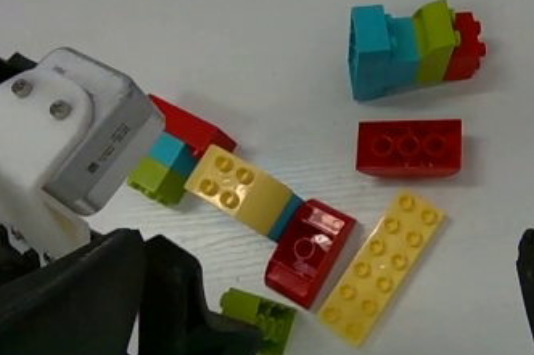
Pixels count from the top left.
The arm sets a ruler down so it separates the yellow square brick seen at (234,185) from the lime green brick seen at (438,37). Which side of the ruler is the yellow square brick seen at (234,185) on in the image, left or right? Left.
If the gripper ignored the item closer to the image's top edge, which of the lime green brick seen at (438,37) or the yellow square brick seen at (234,185) would it pick? The yellow square brick.
Which direction, left or right as seen by the camera, moves the yellow square brick seen at (234,185) horizontally farther from the lime green brick seen at (438,37)? Left.
